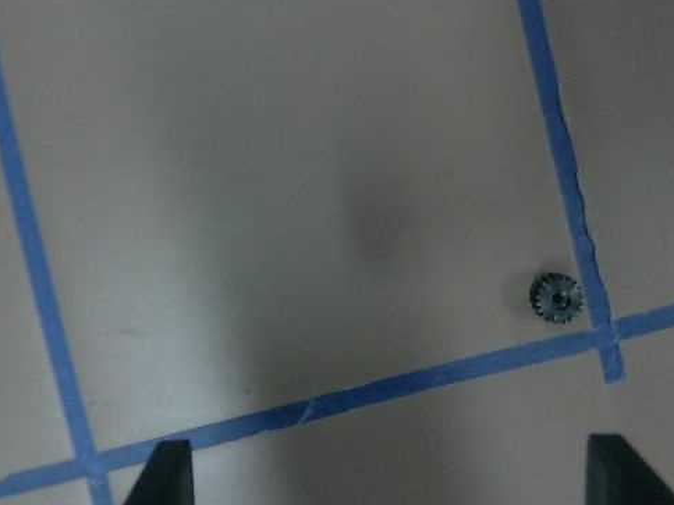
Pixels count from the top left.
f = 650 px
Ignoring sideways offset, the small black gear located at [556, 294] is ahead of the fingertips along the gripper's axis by 5.2 in.
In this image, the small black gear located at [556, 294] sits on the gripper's right.
